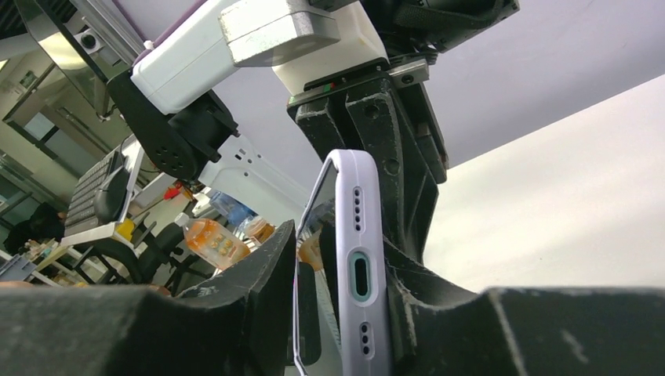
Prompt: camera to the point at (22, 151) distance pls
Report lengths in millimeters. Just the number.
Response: 4885

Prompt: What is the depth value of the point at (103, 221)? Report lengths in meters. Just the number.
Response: 0.549

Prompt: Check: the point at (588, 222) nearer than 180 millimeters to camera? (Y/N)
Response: N

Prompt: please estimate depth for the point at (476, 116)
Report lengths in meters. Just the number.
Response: 0.657

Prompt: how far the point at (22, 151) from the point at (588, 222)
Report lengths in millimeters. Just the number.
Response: 6586

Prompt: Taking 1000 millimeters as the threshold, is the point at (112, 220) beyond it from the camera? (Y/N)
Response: N

